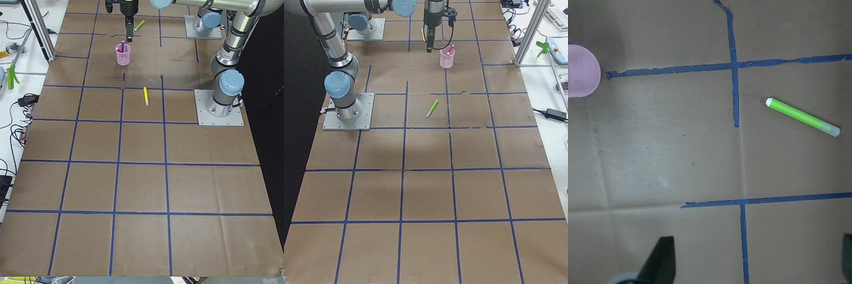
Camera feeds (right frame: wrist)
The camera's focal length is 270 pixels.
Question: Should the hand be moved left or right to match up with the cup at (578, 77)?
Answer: Going by the photo, left.

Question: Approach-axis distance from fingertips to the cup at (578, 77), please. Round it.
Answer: 23 cm or so.

